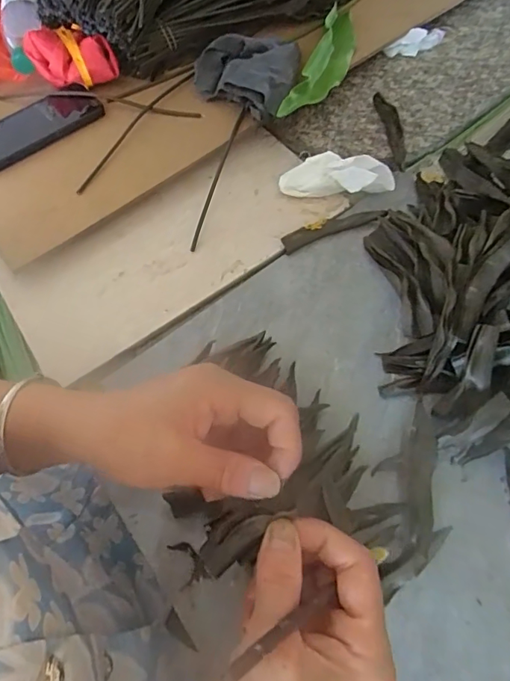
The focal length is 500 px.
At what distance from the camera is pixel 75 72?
22.08 inches

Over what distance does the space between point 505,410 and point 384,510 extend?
0.12 meters

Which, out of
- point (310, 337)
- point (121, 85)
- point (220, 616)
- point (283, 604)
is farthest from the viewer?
point (121, 85)

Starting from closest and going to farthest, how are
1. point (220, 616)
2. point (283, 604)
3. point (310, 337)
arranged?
point (283, 604) < point (220, 616) < point (310, 337)

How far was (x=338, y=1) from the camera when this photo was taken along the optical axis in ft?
2.11

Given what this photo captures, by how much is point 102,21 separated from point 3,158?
0.20 meters

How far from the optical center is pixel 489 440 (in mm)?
405

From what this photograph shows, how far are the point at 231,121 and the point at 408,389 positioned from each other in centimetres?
34.5

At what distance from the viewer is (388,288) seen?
0.48 metres

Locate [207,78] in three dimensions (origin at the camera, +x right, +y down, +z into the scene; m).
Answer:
(-0.058, -0.313, 0.556)

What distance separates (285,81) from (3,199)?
348 millimetres

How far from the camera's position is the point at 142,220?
1.702ft

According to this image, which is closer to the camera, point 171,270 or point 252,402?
point 252,402

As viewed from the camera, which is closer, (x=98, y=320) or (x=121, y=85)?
(x=98, y=320)

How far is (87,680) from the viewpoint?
265 millimetres

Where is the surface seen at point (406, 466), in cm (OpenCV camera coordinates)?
(11.4, 9.3, 41.0)

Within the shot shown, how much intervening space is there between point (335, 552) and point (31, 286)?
375 millimetres

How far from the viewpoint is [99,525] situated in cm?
51.7

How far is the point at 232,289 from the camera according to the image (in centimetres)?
48.4

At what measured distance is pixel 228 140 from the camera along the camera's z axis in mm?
540

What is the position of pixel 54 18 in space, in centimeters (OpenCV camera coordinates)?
(-25.5, -41.0, 56.6)

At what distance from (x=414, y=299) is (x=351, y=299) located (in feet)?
0.18
